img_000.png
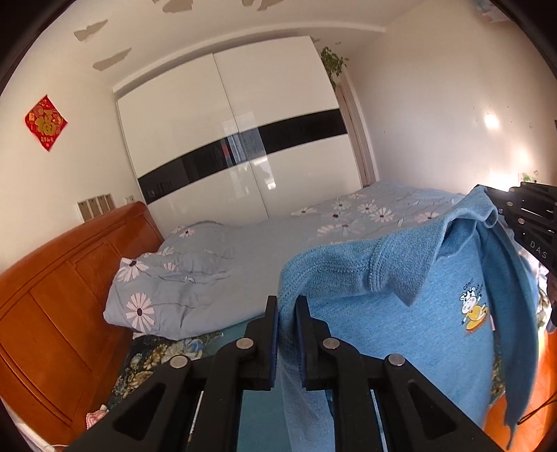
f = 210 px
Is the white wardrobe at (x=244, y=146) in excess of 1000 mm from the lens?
yes
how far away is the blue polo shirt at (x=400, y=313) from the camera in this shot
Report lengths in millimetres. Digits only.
124
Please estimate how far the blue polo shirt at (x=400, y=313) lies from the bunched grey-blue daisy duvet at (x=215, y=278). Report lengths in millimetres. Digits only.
993
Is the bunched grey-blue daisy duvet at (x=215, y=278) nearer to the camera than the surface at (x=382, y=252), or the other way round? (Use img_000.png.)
surface at (x=382, y=252)
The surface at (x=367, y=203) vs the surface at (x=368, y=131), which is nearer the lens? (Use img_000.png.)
surface at (x=367, y=203)
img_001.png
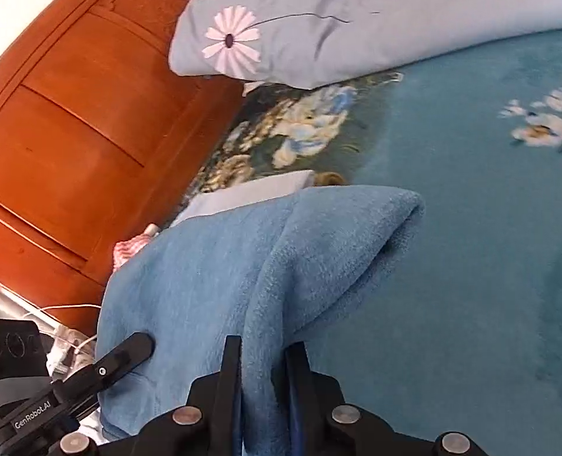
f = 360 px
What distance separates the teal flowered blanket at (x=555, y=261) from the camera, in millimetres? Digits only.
216
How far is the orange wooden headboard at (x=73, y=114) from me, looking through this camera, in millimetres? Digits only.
701
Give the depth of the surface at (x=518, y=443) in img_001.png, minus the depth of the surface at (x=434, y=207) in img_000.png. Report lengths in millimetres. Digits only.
-757
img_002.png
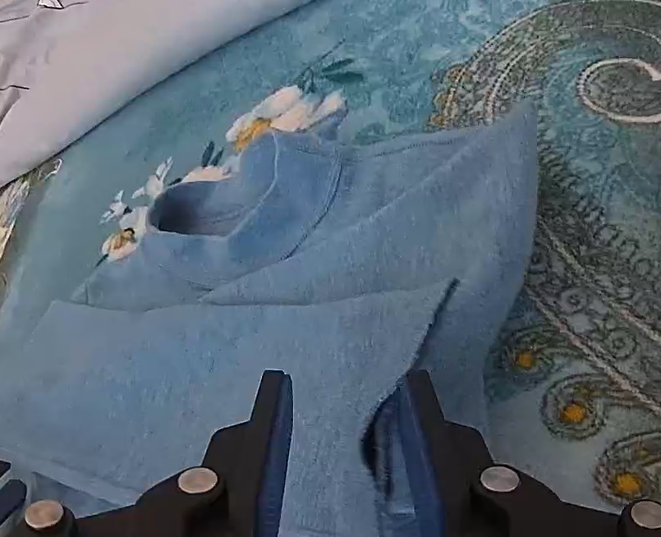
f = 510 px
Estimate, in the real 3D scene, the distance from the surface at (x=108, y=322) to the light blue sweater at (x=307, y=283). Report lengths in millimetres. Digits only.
137
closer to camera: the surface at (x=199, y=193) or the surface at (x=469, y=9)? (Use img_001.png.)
surface at (x=469, y=9)
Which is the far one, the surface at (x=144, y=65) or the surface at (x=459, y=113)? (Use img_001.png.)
surface at (x=144, y=65)
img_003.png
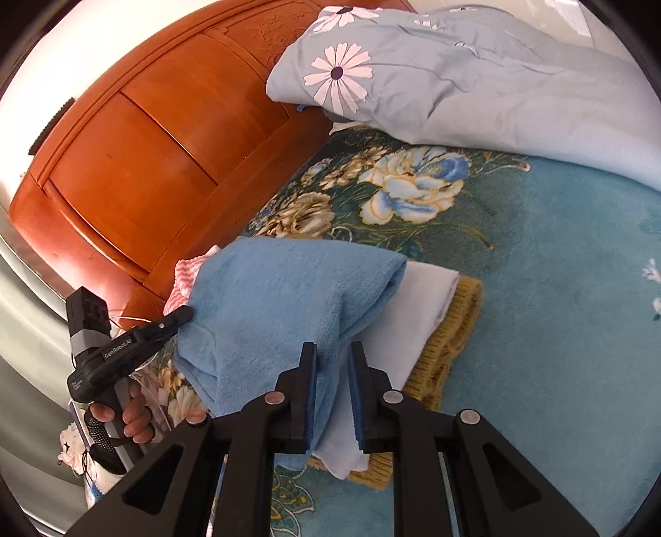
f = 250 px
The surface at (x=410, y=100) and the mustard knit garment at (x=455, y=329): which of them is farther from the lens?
surface at (x=410, y=100)
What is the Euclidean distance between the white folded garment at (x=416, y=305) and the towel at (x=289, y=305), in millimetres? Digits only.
86
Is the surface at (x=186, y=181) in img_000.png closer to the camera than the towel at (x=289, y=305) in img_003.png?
no
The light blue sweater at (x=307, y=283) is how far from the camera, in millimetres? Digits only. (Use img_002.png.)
210
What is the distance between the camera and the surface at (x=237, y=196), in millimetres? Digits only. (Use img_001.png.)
463
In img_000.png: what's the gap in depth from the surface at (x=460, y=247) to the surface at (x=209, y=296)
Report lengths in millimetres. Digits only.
769
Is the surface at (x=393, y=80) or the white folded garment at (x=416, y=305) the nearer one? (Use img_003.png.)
white folded garment at (x=416, y=305)
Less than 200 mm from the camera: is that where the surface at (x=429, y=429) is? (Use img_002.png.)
yes
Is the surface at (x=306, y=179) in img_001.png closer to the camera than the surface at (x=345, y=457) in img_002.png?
no
